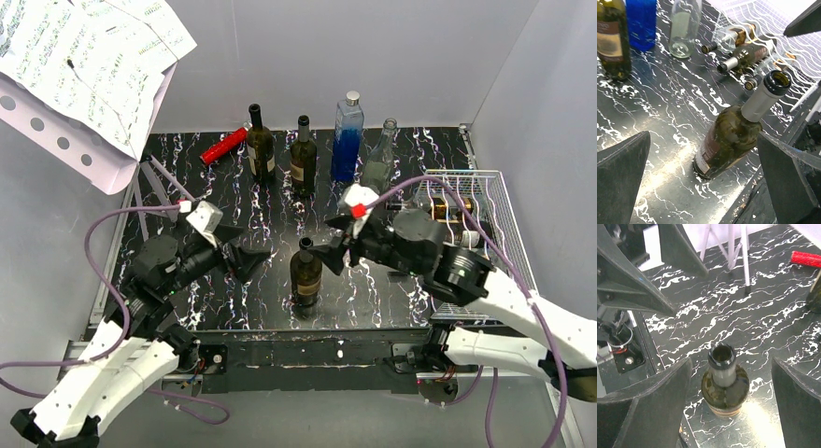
jaw tip to the bottle at 723,385 distance (metres) = 0.099
